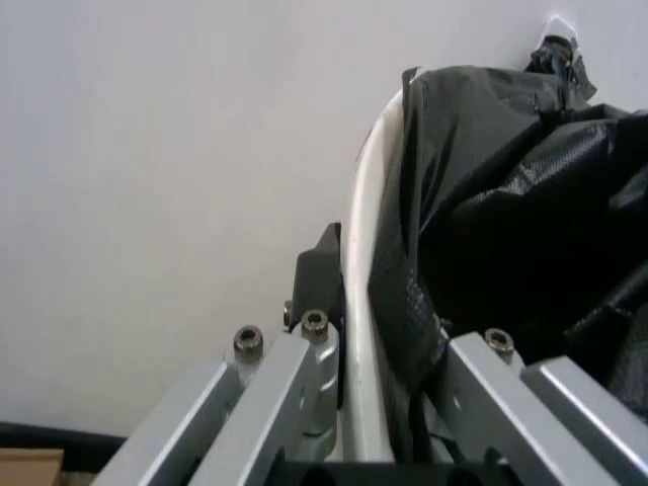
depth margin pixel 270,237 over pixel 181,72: 7.2cm
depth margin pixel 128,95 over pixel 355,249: 24.7cm
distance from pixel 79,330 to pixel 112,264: 8.2cm
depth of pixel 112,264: 39.5cm
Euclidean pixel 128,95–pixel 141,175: 6.6cm
